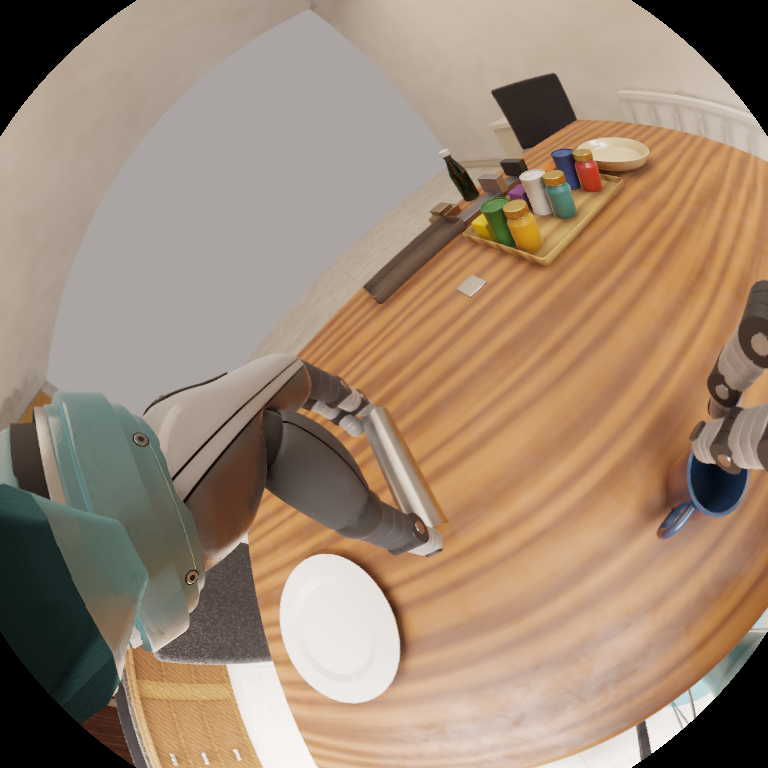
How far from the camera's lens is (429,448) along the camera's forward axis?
1.313ft

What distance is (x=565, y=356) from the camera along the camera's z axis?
32.6cm

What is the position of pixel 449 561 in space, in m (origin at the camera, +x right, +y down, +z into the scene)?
(0.083, 0.226, 0.294)

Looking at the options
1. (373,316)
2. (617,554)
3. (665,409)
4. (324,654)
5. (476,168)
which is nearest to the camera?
(617,554)

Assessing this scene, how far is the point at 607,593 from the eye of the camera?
0.159 meters

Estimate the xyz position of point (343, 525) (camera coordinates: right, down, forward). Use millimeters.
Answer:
(-14, 51, 89)

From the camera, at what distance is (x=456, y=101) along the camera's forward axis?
1685 mm

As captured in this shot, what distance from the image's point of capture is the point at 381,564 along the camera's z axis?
0.346 metres

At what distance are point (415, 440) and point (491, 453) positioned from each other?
0.416 feet

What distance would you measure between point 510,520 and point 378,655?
26.8 centimetres

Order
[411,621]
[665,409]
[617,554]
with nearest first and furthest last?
[617,554]
[665,409]
[411,621]

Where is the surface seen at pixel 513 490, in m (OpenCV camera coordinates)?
(0.158, 0.130, 0.294)

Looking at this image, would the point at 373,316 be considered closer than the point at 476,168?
Yes

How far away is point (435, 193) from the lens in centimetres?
275.6

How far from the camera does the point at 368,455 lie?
1.534 feet

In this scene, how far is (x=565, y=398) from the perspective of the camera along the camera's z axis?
30.3 centimetres

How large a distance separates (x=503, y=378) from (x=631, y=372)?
0.621 ft

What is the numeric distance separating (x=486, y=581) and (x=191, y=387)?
34.7 centimetres

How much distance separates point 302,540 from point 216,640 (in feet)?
1.697

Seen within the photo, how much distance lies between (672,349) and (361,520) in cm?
41.7

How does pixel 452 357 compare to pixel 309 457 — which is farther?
pixel 452 357

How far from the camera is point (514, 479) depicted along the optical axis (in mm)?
300

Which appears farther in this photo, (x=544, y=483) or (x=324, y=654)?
(x=324, y=654)
